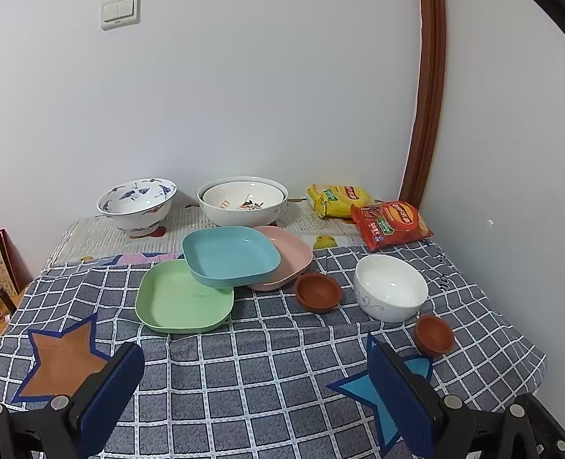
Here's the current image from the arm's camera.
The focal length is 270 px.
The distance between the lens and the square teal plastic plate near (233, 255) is 0.432 m.
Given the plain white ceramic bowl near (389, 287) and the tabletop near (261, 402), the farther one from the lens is the plain white ceramic bowl.
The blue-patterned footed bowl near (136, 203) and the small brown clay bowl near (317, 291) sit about 0.470 m from each other.
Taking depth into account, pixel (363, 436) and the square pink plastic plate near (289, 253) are 0.331 m apart.
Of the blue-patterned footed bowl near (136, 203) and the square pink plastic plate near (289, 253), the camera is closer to the square pink plastic plate.
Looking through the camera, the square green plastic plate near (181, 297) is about 0.379 m away.
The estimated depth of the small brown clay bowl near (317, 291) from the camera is 0.408 m.
